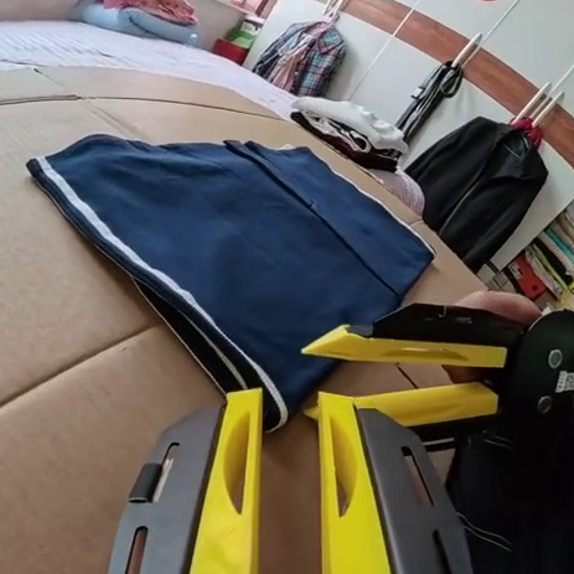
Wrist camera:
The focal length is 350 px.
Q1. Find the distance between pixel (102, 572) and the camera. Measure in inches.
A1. 6.1 in

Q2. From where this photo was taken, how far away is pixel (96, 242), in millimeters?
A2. 372 mm

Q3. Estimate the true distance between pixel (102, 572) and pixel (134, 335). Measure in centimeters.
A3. 21.6 cm

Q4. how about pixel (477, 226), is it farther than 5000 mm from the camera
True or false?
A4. false

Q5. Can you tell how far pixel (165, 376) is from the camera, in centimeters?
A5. 30.4 cm

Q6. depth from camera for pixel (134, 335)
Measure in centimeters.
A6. 32.2 cm

